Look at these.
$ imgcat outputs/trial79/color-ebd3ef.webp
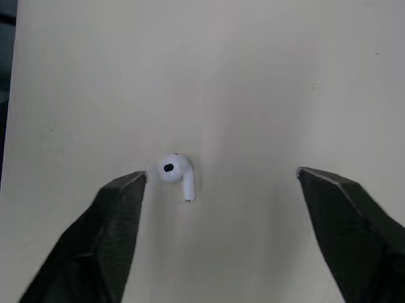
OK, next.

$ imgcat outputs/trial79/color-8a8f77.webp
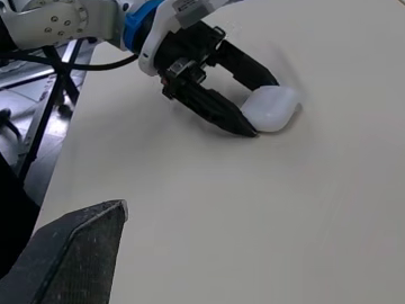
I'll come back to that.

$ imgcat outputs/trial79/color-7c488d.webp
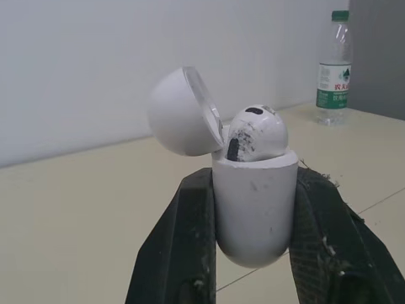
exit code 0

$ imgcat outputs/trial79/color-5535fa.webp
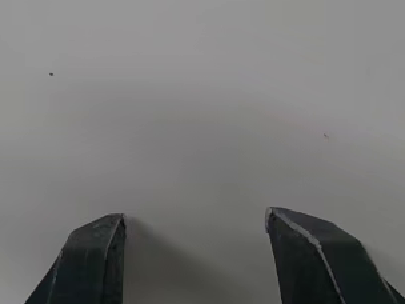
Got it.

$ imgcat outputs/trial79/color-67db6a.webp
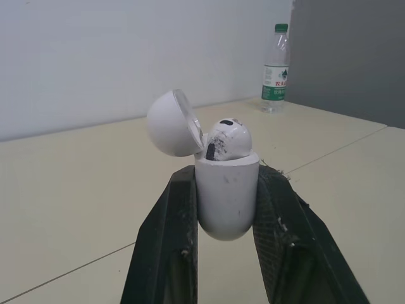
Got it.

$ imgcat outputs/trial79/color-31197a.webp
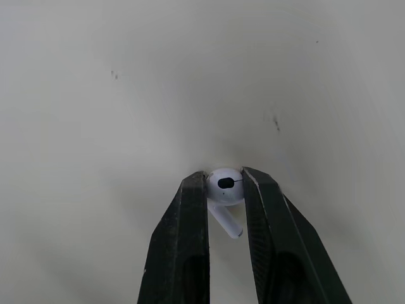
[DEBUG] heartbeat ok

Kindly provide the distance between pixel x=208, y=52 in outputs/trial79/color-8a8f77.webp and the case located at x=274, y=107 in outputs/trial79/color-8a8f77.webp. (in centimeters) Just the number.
7.4
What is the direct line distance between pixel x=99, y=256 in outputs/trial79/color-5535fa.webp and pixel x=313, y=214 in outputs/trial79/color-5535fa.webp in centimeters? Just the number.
4.9
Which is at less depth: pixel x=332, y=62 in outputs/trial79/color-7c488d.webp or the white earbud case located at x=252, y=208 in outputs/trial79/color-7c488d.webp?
white earbud case located at x=252, y=208 in outputs/trial79/color-7c488d.webp
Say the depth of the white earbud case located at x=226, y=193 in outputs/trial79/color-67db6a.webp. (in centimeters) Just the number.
7.4
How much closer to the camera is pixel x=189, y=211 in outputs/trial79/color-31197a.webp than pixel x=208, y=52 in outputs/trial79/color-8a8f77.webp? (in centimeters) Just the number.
30.9
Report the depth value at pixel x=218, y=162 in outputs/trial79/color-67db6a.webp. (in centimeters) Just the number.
7.4
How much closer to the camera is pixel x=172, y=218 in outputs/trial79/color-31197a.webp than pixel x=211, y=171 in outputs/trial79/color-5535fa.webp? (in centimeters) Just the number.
3.5
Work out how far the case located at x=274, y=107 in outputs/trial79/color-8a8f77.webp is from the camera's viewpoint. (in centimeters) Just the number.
36.6
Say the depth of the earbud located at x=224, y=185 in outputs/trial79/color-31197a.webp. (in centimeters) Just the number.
9.6
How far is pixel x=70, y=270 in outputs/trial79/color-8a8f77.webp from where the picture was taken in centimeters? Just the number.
7.3
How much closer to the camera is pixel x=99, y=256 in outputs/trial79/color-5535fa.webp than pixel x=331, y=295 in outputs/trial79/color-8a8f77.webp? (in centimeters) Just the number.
16.3
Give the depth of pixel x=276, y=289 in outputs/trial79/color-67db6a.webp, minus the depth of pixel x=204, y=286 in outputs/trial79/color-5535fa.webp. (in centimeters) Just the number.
-3.3
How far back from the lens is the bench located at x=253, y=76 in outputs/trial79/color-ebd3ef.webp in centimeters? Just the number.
12.2
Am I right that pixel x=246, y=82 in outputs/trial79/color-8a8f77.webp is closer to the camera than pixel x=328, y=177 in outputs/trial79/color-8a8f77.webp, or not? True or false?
false
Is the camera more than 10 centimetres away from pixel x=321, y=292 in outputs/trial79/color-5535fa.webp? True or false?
false
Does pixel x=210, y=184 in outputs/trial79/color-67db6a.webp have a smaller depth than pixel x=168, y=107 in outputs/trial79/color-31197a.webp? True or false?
true
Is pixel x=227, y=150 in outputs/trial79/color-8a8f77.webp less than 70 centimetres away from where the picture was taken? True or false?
true
